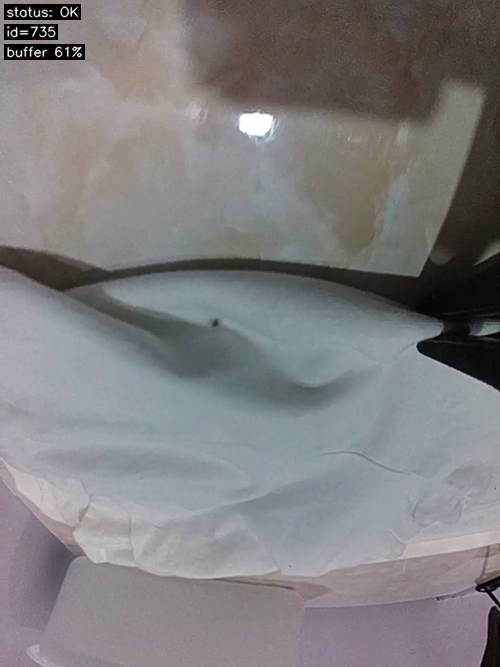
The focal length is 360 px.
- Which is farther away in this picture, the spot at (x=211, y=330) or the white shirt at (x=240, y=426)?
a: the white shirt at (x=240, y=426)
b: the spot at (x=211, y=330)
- a
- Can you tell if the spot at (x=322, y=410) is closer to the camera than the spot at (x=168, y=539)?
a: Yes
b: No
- a
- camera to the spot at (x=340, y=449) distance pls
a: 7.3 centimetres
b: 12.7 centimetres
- b
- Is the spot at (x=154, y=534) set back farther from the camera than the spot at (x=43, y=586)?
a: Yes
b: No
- b
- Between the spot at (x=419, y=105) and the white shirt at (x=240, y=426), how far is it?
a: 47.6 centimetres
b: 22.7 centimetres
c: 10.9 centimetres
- c
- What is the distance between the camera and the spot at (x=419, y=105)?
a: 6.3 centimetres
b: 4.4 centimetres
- a
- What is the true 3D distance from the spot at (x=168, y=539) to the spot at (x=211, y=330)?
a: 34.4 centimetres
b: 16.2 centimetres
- b
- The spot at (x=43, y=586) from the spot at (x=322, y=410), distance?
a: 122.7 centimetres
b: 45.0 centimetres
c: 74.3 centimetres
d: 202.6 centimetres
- b
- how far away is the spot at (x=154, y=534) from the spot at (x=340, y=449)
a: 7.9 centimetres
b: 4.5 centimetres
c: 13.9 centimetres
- c
